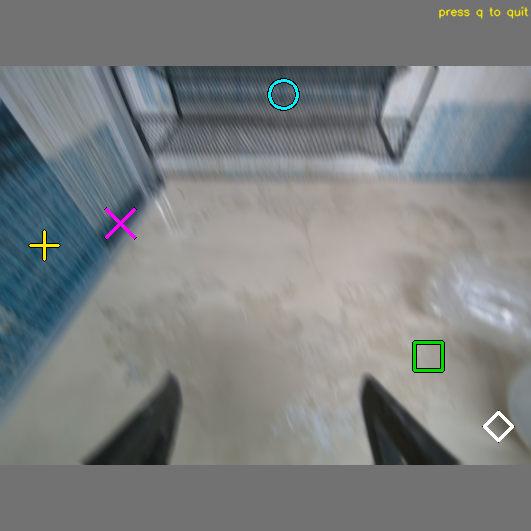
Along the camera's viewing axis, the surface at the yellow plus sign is 278 mm out.
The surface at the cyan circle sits 344 mm from the camera.
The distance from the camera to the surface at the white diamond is 160 mm.
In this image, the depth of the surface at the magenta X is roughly 377 mm.
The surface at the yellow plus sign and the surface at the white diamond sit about 472 mm from each other.
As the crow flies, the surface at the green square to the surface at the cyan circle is 377 mm.
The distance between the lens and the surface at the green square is 193 mm.
